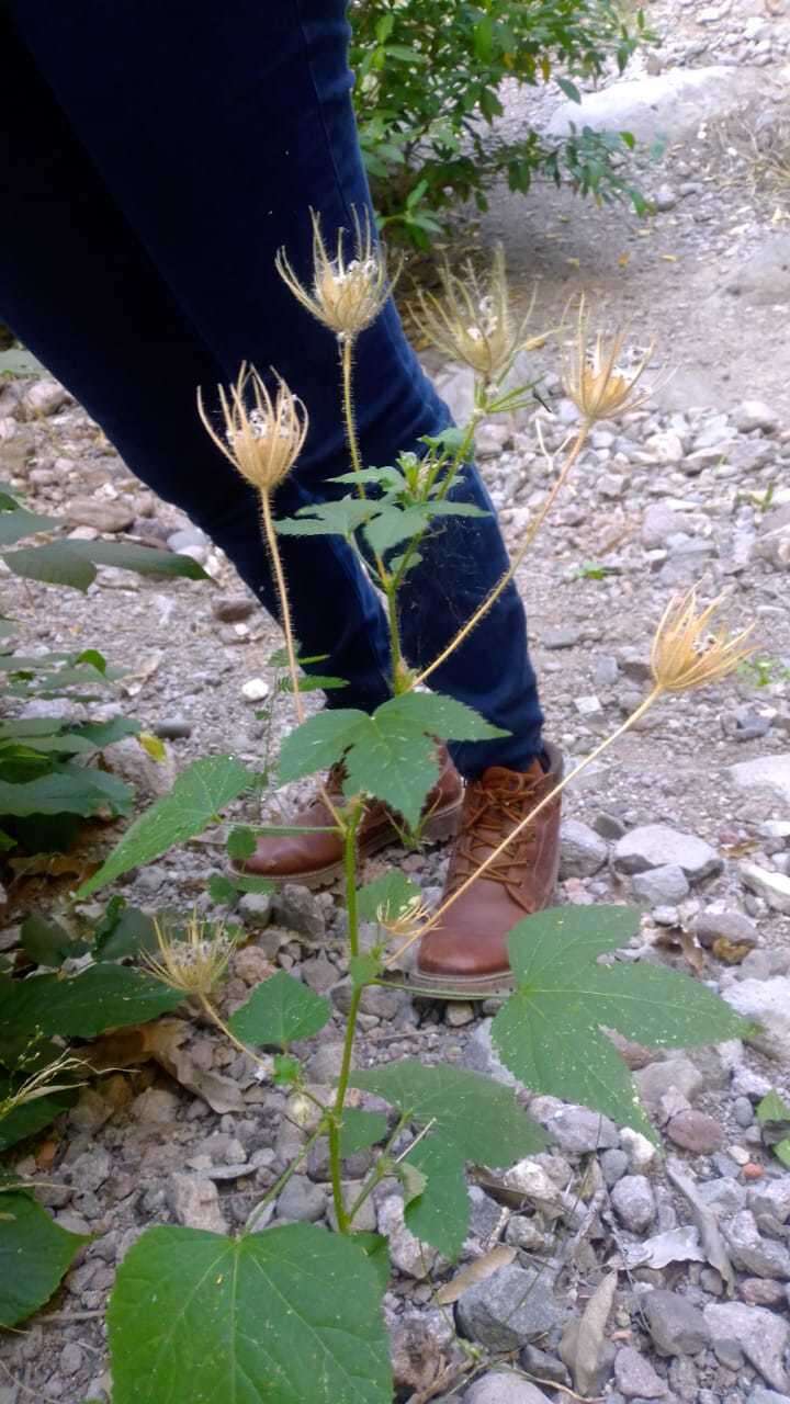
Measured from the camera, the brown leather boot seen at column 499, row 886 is 1.400m away.
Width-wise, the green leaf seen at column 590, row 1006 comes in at 0.120m.
